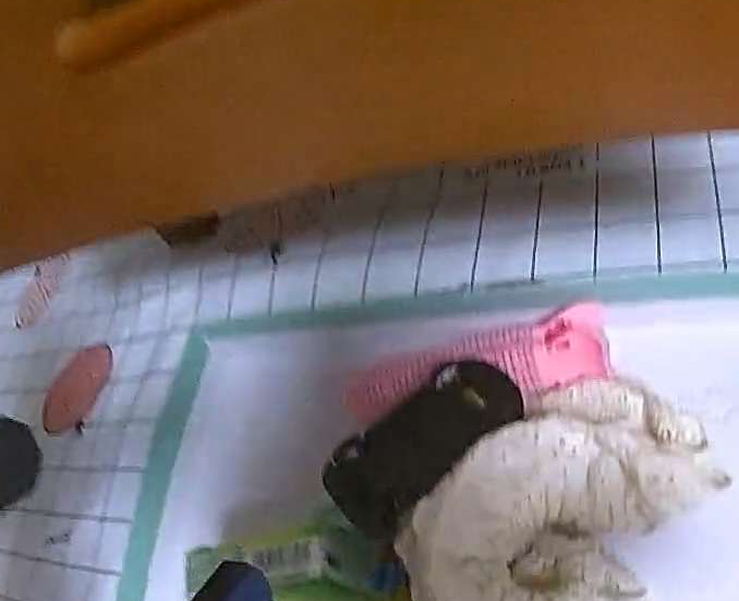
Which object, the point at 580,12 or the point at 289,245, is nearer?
the point at 580,12

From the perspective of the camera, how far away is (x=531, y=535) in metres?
0.20

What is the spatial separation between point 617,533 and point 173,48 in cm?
21.0

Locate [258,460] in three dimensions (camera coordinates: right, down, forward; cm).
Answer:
(-5.4, 7.4, 30.9)

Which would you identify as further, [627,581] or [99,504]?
[99,504]

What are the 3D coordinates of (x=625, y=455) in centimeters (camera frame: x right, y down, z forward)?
(8.3, 5.1, 20.2)

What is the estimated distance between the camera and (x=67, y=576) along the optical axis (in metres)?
0.34

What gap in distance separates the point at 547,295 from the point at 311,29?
6.02 inches

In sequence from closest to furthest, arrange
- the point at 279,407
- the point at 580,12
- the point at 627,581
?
the point at 580,12
the point at 627,581
the point at 279,407

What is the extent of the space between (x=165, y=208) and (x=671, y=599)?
21.6cm

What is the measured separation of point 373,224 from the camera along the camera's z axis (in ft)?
1.20

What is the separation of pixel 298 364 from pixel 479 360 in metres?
0.12

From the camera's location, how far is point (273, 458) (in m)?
0.31

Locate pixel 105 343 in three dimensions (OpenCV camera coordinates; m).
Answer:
(-0.182, 0.024, 0.431)

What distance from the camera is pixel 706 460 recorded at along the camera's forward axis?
7.83 inches

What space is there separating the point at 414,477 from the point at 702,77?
0.15 metres

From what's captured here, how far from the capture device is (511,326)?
27.6cm

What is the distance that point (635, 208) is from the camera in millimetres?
297

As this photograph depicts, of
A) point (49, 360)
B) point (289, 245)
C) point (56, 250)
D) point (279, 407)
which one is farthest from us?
point (49, 360)

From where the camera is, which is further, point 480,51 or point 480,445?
point 480,445

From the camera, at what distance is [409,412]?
229 mm

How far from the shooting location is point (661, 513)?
196 mm

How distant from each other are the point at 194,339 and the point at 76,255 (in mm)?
246
